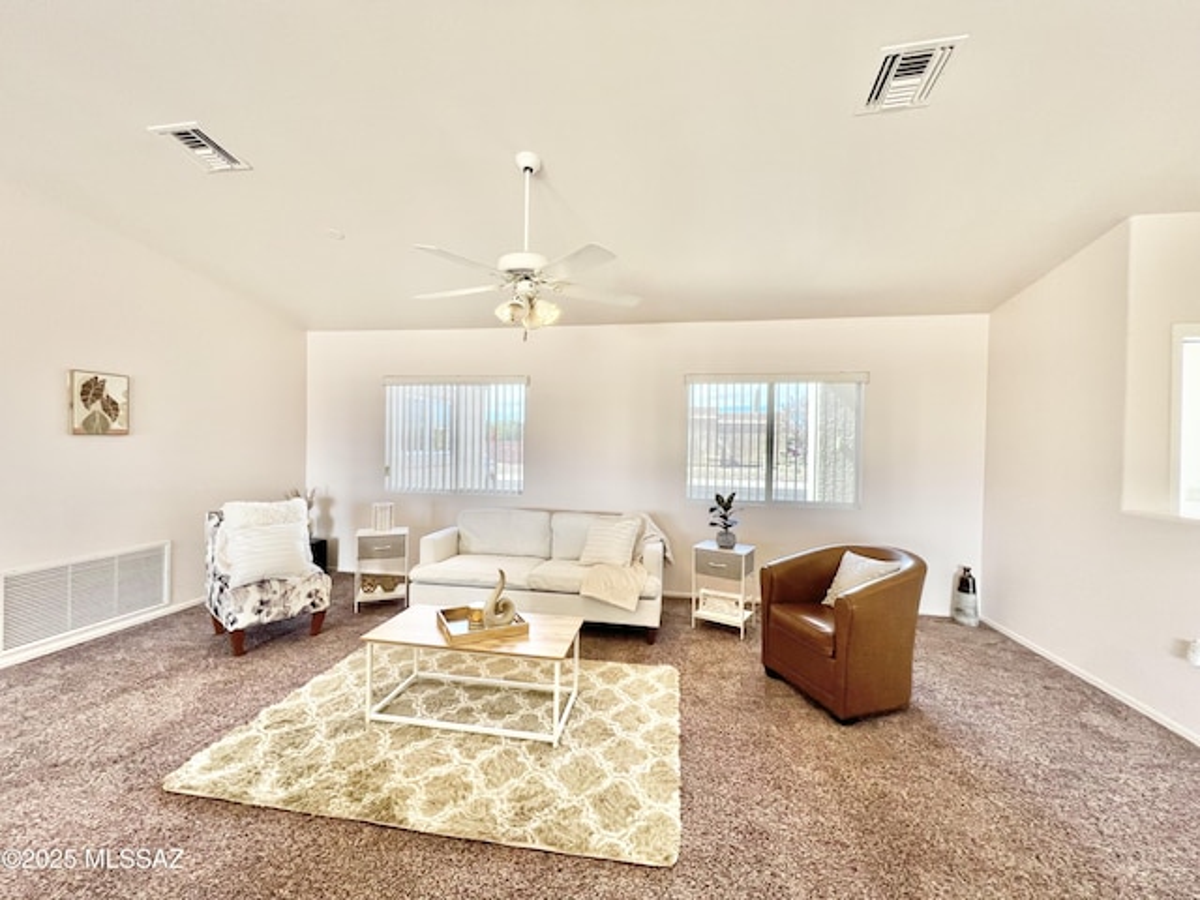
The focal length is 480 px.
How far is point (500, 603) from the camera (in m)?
2.596
